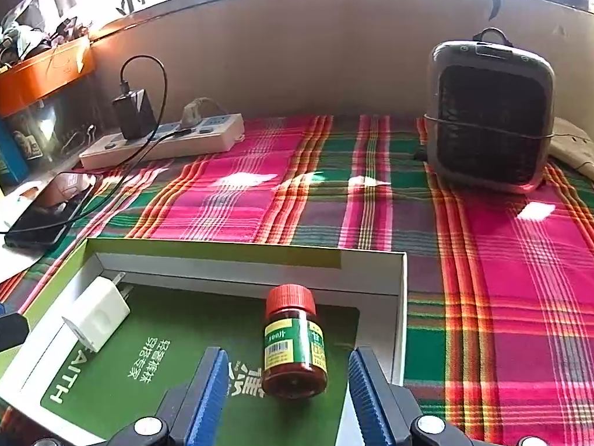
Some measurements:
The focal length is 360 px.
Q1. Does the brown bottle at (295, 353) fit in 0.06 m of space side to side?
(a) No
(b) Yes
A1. b

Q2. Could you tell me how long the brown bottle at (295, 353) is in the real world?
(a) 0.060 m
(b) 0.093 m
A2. a

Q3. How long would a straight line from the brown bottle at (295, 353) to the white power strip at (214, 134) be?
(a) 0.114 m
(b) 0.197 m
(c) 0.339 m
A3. c

